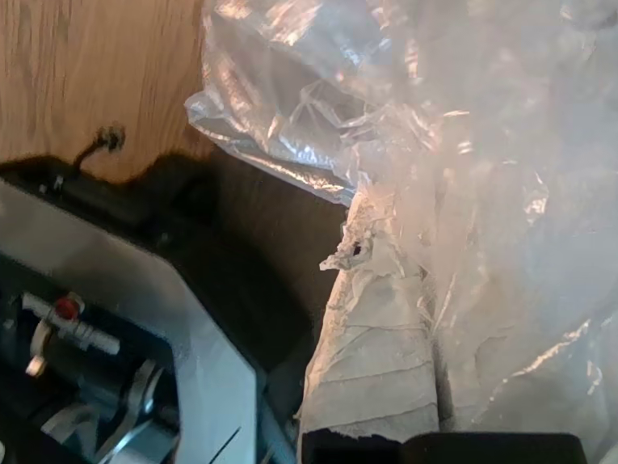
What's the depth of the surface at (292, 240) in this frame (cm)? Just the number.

76.0

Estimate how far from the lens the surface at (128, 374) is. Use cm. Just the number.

64.3

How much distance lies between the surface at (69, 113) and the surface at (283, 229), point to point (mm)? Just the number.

379

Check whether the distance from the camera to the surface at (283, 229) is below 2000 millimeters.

Yes

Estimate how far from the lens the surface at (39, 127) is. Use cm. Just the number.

86.3

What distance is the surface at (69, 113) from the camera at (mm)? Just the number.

829

